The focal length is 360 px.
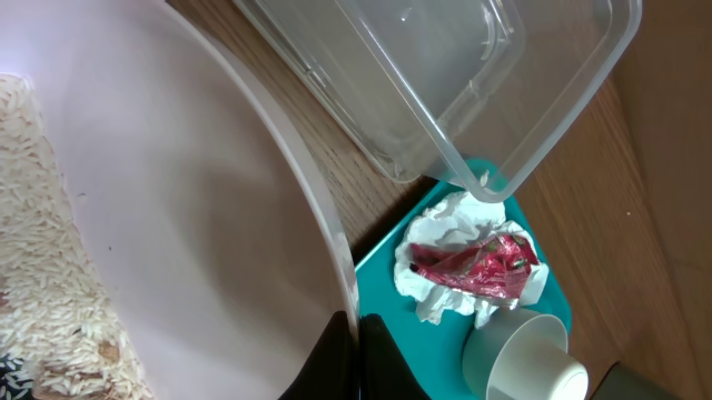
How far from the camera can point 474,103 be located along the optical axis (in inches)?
12.29

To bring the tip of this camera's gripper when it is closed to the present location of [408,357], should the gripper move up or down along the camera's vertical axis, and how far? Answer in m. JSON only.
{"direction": "down", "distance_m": 0.113}

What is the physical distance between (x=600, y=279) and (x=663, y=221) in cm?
14.0

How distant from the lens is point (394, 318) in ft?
1.056

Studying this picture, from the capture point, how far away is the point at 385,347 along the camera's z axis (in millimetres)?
72

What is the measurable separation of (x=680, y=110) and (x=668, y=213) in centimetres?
17.9

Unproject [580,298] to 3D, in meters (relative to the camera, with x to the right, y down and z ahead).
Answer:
(0.292, 0.127, 0.469)

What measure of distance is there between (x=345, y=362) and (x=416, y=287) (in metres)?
0.260

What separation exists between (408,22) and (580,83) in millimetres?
128

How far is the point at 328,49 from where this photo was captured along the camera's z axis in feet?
0.795

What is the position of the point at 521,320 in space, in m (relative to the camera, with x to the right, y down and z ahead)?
(0.156, 0.113, 0.341)

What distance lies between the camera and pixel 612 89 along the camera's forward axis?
0.419 metres

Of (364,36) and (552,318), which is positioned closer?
(364,36)

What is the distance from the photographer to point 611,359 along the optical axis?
54.1 cm

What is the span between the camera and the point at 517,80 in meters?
0.311

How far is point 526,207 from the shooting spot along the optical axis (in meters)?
0.387

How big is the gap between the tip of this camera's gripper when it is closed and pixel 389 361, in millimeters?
30

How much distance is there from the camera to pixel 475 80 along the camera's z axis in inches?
12.28

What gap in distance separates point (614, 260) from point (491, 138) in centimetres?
35.8

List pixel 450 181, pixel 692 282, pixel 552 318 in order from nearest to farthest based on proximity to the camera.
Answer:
pixel 450 181
pixel 552 318
pixel 692 282

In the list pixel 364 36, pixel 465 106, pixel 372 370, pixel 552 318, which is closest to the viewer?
pixel 372 370

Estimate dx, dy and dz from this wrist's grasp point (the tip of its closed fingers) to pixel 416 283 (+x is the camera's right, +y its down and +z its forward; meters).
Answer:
(0.053, 0.039, 0.221)

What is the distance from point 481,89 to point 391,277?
0.594ft

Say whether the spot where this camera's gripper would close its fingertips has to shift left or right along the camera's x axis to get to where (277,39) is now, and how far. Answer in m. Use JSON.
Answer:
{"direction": "left", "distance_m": 0.050}

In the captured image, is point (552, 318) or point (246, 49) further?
point (552, 318)

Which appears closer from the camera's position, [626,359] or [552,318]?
[552,318]

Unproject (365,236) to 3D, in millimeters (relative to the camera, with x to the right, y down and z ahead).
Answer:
(7, 29, 297)
